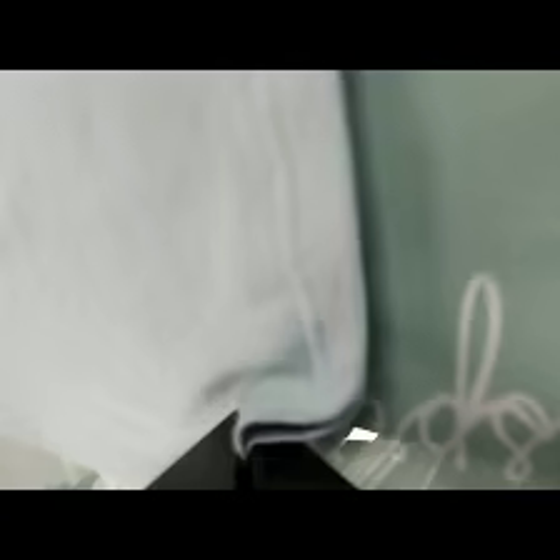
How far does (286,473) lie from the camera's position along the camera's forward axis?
0.143 m

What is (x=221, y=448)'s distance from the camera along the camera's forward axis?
0.518ft

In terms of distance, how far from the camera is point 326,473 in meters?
0.141

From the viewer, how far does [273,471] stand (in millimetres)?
146

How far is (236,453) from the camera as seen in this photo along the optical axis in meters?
0.157
